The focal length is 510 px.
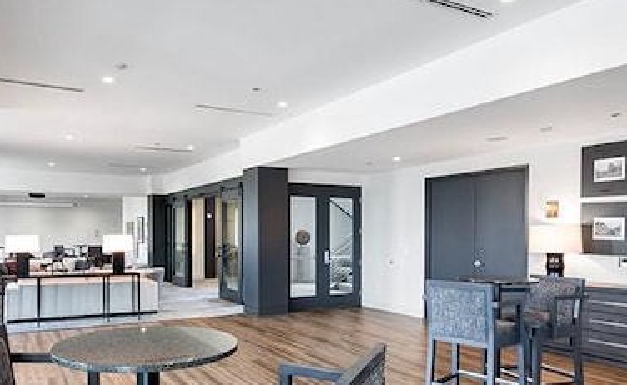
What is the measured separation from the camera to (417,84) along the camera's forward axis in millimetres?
5214

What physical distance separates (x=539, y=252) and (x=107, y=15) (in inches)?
216

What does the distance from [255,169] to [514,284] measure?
5236mm

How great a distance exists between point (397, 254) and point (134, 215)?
894 cm

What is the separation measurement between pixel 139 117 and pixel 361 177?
14.4 ft

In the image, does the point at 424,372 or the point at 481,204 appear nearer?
the point at 424,372

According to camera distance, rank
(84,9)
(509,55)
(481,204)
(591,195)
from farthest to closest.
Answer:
(481,204) > (591,195) > (509,55) > (84,9)

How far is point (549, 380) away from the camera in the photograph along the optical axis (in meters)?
4.90

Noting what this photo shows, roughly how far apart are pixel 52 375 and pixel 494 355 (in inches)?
153

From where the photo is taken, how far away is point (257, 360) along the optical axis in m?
5.28

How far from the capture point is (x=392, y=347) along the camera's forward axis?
6.02 meters

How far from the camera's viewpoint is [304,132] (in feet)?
22.9

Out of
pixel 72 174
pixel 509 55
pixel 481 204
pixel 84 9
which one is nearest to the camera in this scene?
pixel 84 9

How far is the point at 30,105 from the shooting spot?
605 cm

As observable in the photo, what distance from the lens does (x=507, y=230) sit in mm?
7235

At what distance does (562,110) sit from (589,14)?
1209 mm

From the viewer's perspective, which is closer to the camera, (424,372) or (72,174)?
(424,372)

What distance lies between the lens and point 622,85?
13.8 feet

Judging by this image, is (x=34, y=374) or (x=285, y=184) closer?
(x=34, y=374)

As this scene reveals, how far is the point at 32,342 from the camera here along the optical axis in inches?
231

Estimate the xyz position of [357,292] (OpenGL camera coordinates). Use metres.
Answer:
(0.79, -1.89, -9.51)

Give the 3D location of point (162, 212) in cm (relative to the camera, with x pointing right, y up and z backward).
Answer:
(-409, -55, -1335)

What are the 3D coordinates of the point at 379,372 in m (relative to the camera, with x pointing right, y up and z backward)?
(0.20, -0.57, -1.60)
